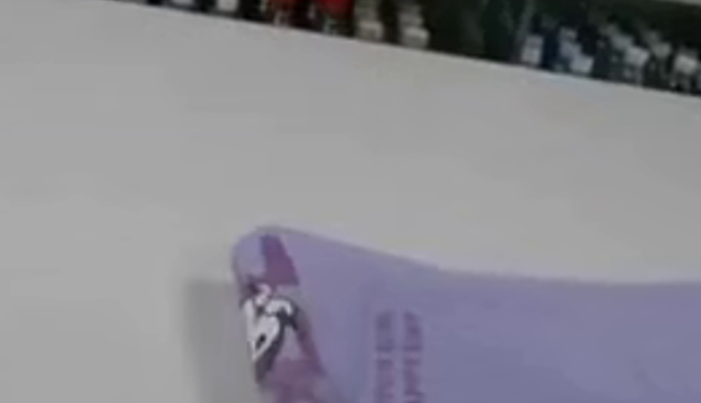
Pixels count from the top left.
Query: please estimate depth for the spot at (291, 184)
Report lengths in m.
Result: I'd estimate 0.390 metres.
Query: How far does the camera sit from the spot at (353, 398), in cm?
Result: About 27.9 centimetres.
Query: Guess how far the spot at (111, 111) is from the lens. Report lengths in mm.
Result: 418 millimetres, roughly.
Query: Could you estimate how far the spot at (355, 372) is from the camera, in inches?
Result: Approximately 11.2 inches.
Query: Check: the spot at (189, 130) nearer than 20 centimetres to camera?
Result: no
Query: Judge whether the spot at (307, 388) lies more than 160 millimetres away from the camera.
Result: yes
